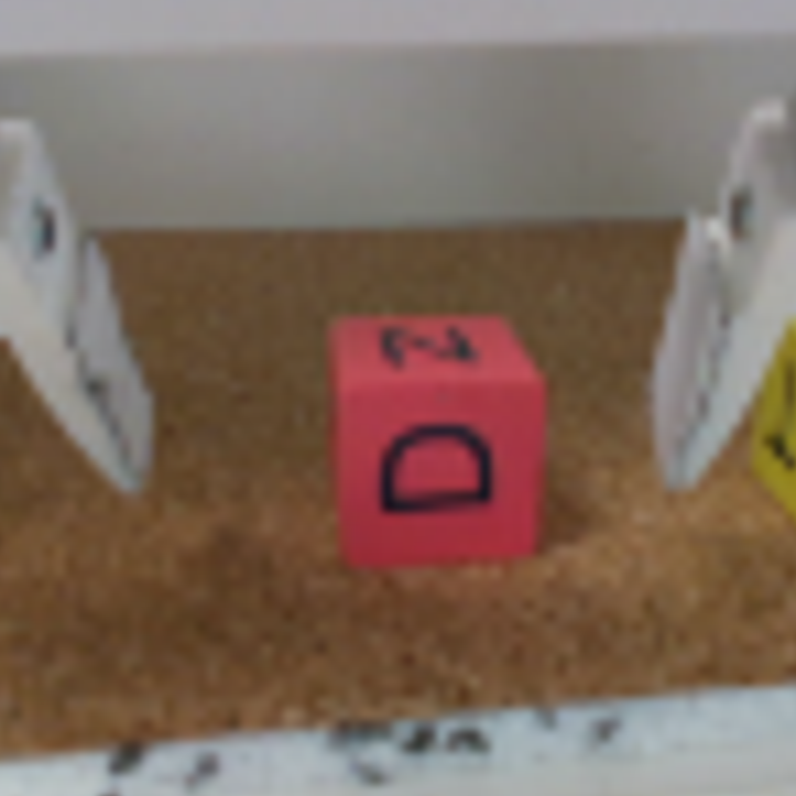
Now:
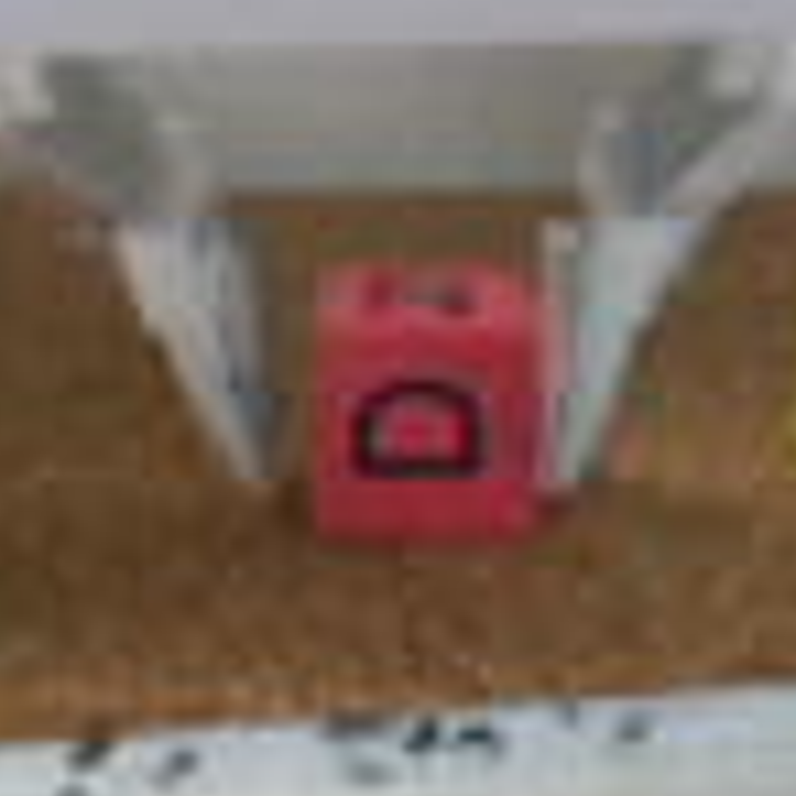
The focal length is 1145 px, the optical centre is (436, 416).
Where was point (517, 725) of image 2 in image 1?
[503, 728]
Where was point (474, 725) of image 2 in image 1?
[464, 729]
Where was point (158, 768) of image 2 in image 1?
[184, 773]
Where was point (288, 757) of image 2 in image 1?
[300, 762]
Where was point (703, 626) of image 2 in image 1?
[665, 638]
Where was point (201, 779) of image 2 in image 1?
[223, 782]
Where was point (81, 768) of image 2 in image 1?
[118, 775]
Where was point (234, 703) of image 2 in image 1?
[252, 714]
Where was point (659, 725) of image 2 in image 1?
[626, 726]
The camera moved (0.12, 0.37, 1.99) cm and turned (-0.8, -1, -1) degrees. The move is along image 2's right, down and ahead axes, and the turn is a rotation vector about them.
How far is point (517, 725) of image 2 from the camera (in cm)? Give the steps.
Same point in image 1: (503, 728)
Lens distortion: small
With the camera's turn undone = (503, 728) rotated by (0.8, 1, 1) degrees = (517, 713)
Parallax in y = 713 − 725 = -12 px
Pixels from centre = 713 − 416 = 297 px
Depth = (focal length × move down − pixels from centre × move ahead) ÷ parallax = (1145 × 0.37 − 297 × 1.99) ÷ (-12) = (423.65 − 591.03) ÷ (-12) = -167.38 ÷ (-12) = 13.9 cm
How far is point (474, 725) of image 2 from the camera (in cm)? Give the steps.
Same point in image 1: (464, 729)
Lens distortion: small
With the camera's turn undone = (464, 729) rotated by (0.8, 1, 1) degrees = (479, 713)
Parallax in y = 713 − 725 = -12 px
Pixels from centre = 713 − 416 = 297 px
Depth = (focal length × move down − pixels from centre × move ahead) ÷ parallax = (1145 × 0.37 − 297 × 1.99) ÷ (-12) = (423.65 − 591.03) ÷ (-12) = -167.38 ÷ (-12) = 13.9 cm
